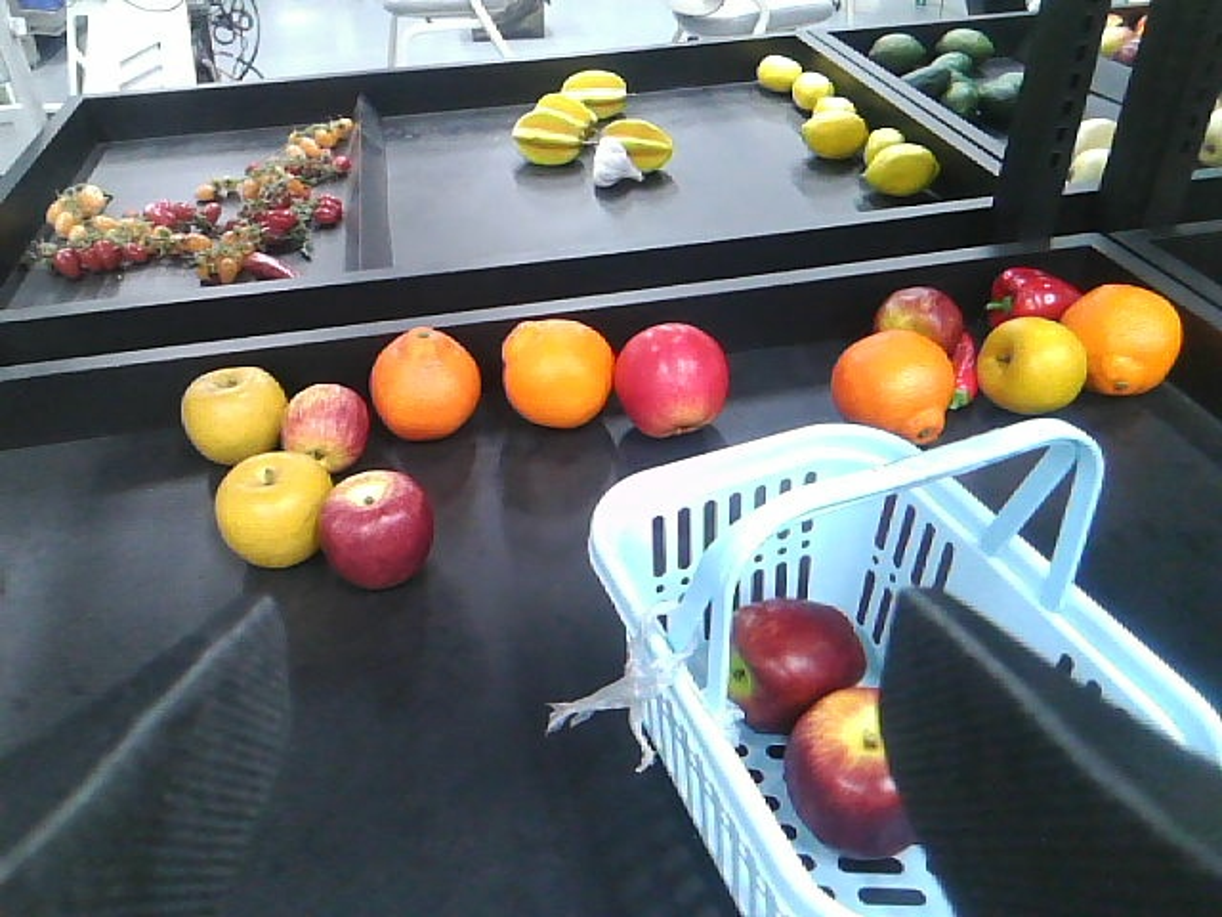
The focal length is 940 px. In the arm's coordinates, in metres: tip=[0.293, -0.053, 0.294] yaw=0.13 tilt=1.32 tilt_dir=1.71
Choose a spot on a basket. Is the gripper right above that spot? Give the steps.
Basket: at (791, 511)
Spot straight below the gripper: below the image
Error right in the image ≈ 0.076 m
Error up in the image ≈ 0.184 m
Image right, in the arm's axes = (cos(yaw), sin(yaw)) = (cos(0.13), sin(0.13)) = (0.992, 0.130)
Image up, in the arm's axes = (-sin(yaw), cos(yaw)) = (-0.130, 0.992)
Move = error right × image right + error up × image up = 0.076 × (0.992, 0.130) + 0.184 × (-0.130, 0.992) = (0.051, 0.192) m
New position = tip + move = (0.293, -0.053) + (0.051, 0.192) = (0.344, 0.139) m
Length of the move = √(0.051² + 0.192²) = 0.199 m
Lined up (within 0.02 m)? 0.199 ≥ 0.02, so no
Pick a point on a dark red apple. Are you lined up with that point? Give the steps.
Dark red apple: at (837, 774)
Spot straight below the gripper: below the image
Error right in the image ≈ 0.122 m
Error up in the image ≈ 0.187 m
Image right, in the arm's axes = (cos(yaw), sin(yaw)) = (cos(0.13), sin(0.13)) = (0.992, 0.130)
Image up, in the arm's axes = (-sin(yaw), cos(yaw)) = (-0.130, 0.992)
Move = error right × image right + error up × image up = 0.122 × (0.992, 0.130) + 0.187 × (-0.130, 0.992) = (0.097, 0.201) m
New position = tip + move = (0.293, -0.053) + (0.097, 0.201) = (0.390, 0.148) m
Length of the move = √(0.097² + 0.201²) = 0.223 m
Lined up (within 0.02 m)? 0.223 ≥ 0.02, so no
